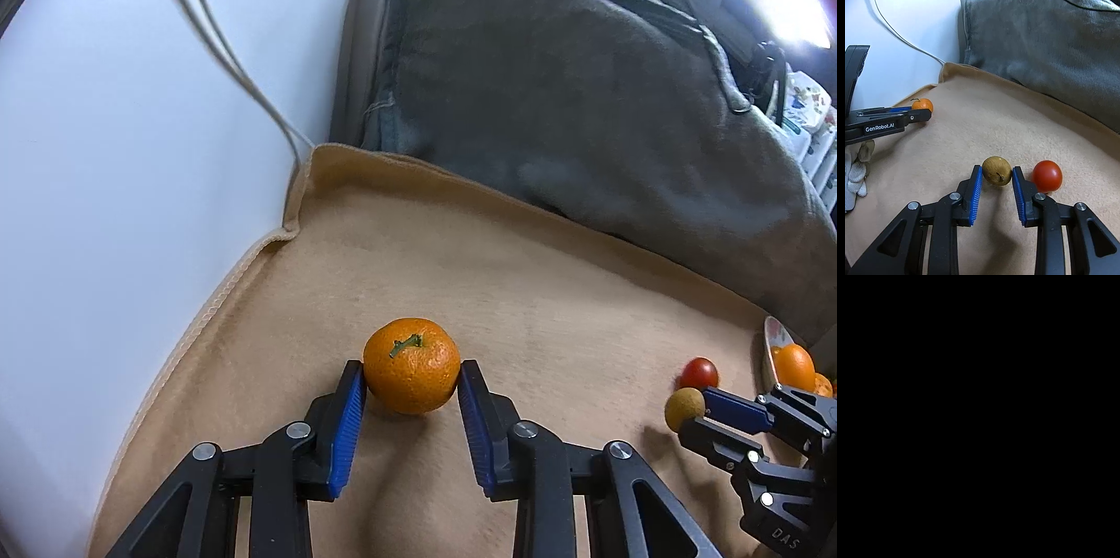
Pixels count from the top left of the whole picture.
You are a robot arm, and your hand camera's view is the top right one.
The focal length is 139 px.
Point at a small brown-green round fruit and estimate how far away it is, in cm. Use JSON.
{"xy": [996, 171], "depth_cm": 11.6}
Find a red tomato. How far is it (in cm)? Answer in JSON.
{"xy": [1047, 176], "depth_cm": 11.7}
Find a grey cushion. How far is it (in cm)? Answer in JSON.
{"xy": [1073, 49], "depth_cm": 12.8}
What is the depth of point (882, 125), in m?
0.10
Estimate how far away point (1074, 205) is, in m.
0.07
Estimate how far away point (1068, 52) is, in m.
0.14
